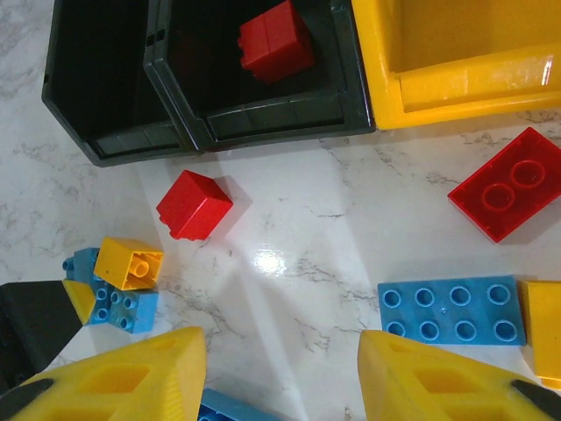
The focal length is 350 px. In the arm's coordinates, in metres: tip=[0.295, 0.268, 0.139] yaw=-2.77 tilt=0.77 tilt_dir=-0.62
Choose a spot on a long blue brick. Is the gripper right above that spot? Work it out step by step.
Long blue brick: pixel (450, 312)
Going straight down, the gripper lands at: (376, 314)
Error right in the picture ≈ 0.037 m
Error up in the picture ≈ 0.003 m
Picture right, in the arm's axes = (cos(yaw), sin(yaw)) = (cos(-2.77), sin(-2.77)) = (-0.932, -0.363)
Picture up, in the arm's axes = (-sin(yaw), cos(yaw)) = (0.363, -0.932)
Move = error right × picture right + error up × picture up = 0.037 × (-0.932, -0.363) + 0.003 × (0.363, -0.932) = (-0.033, -0.016) m
Target = tip + move = (0.295, 0.268) + (-0.033, -0.016) = (0.262, 0.252) m
Distance to move = √((-0.033)² + (-0.016)²) = 0.037 m
Lined up (within 0.02 m)? 0.037 ≥ 0.02, so no
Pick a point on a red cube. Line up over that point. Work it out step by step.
Red cube: pixel (195, 204)
Going straight down, the gripper lands at: (376, 314)
Error right in the picture ≈ -0.116 m
Error up in the picture ≈ 0.069 m
Picture right, in the arm's axes = (cos(yaw), sin(yaw)) = (cos(-2.77), sin(-2.77)) = (-0.932, -0.363)
Picture up, in the arm's axes = (-sin(yaw), cos(yaw)) = (0.363, -0.932)
Move = error right × picture right + error up × picture up = -0.116 × (-0.932, -0.363) + 0.069 × (0.363, -0.932) = (0.133, -0.022) m
Target = tip + move = (0.295, 0.268) + (0.133, -0.022) = (0.428, 0.246) m
Distance to move = √(0.133² + (-0.022)²) = 0.135 m
Lined up already (within 0.02 m)? 0.135 ≥ 0.02, so no
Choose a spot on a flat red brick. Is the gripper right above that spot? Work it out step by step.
Flat red brick: pixel (503, 184)
Going straight down, the gripper lands at: (376, 314)
Error right in the picture ≈ 0.064 m
Error up in the picture ≈ 0.063 m
Picture right, in the arm's axes = (cos(yaw), sin(yaw)) = (cos(-2.77), sin(-2.77)) = (-0.932, -0.363)
Picture up, in the arm's axes = (-sin(yaw), cos(yaw)) = (0.363, -0.932)
Move = error right × picture right + error up × picture up = 0.064 × (-0.932, -0.363) + 0.063 × (0.363, -0.932) = (-0.037, -0.082) m
Target = tip + move = (0.295, 0.268) + (-0.037, -0.082) = (0.258, 0.186) m
Distance to move = √((-0.037)² + (-0.082)²) = 0.090 m
Lined up (within 0.02 m)? 0.090 ≥ 0.02, so no
